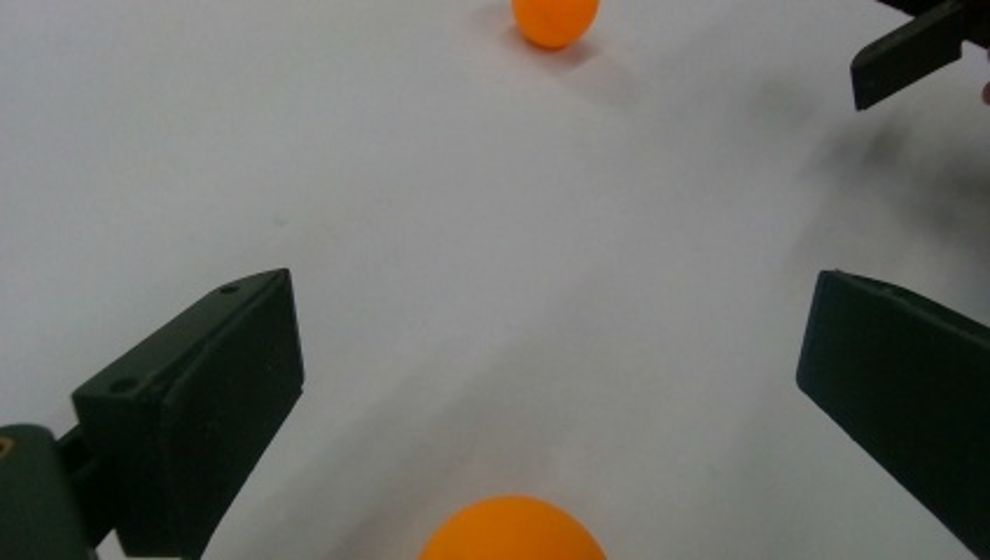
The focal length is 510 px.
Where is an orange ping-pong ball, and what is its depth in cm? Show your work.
Location: (510, 528)
Edge pixels: (440, 528), (584, 528)
Apparent span = 584 - 440 = 144 px
Physical span: about 2.7 cm
Distance from the camera = focal length * physical span / apparent span = 510 * 2.7 / 144 = 9.6 cm
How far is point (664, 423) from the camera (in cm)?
14.3
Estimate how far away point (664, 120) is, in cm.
22.6
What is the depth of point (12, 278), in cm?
13.4
